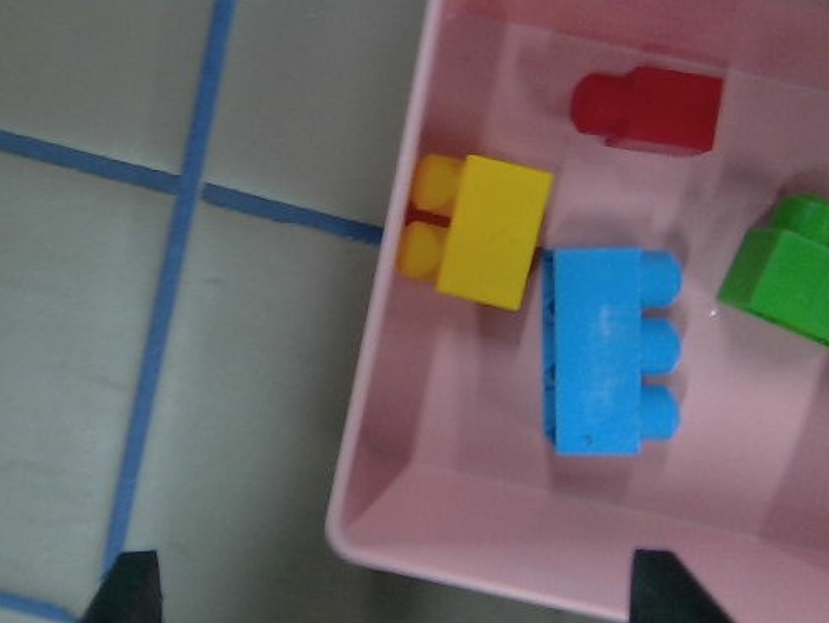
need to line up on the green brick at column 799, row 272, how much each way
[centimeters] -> Right: 18.7 cm, then up: 4.2 cm
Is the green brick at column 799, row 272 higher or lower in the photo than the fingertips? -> Higher
